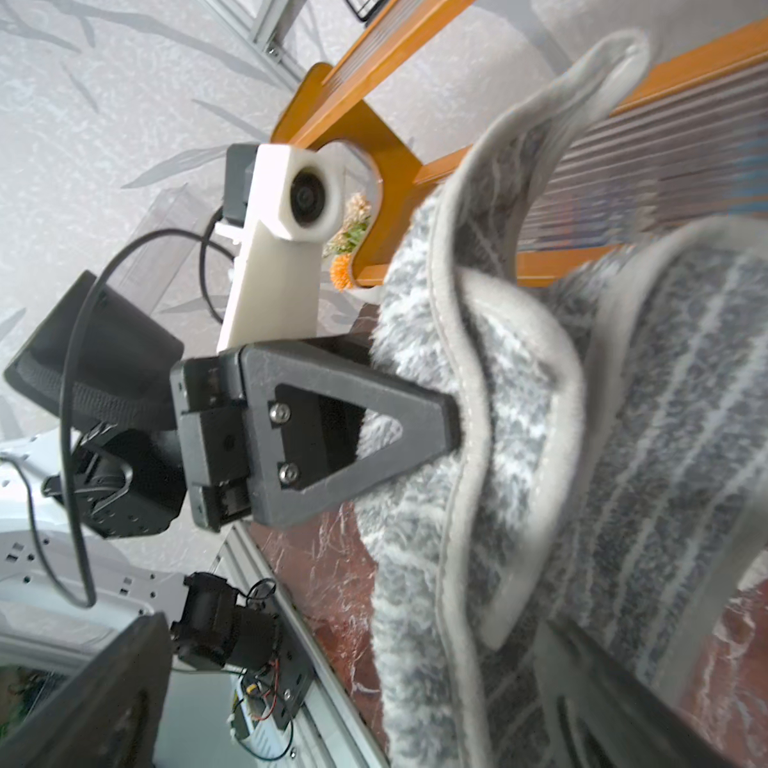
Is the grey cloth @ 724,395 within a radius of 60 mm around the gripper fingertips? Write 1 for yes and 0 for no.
0
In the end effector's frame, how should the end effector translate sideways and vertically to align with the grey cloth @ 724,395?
right 89 mm and up 40 mm
